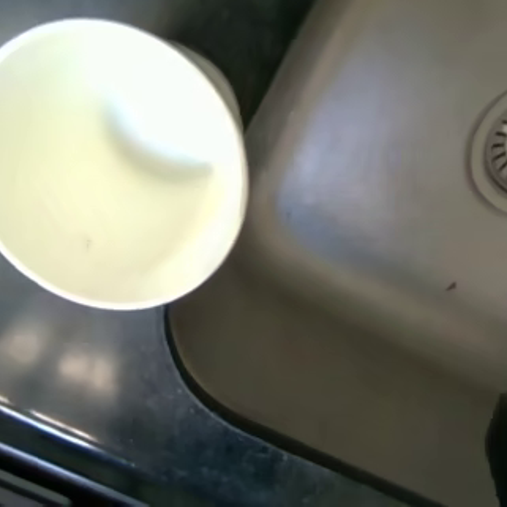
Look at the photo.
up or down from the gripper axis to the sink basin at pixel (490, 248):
down
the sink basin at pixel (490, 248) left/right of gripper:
right
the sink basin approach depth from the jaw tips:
18.6 centimetres
